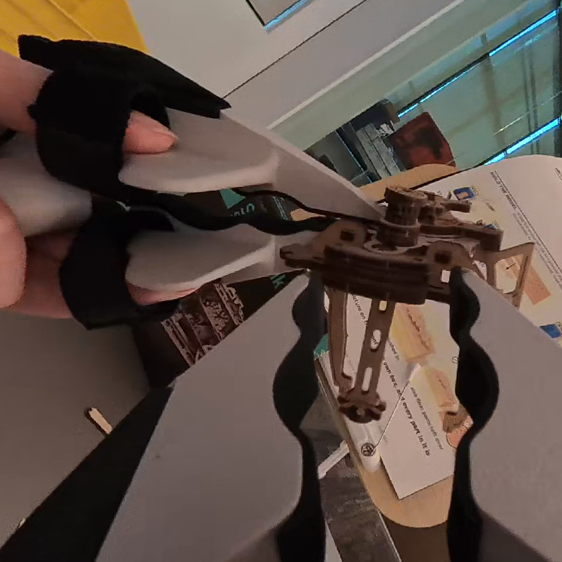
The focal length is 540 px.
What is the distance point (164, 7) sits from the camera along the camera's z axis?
3203 millimetres

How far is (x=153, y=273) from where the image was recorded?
17.4cm

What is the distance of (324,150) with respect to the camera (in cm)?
417.2

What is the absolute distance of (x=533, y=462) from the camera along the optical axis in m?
0.071

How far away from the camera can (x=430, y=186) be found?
1.855 feet

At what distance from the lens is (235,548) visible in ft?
0.221

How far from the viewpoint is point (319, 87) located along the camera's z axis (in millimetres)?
3459

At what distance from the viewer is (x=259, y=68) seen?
368.5 centimetres

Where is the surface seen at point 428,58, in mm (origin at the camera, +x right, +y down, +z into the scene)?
(1032, -1487, 3578)

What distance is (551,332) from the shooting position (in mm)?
465
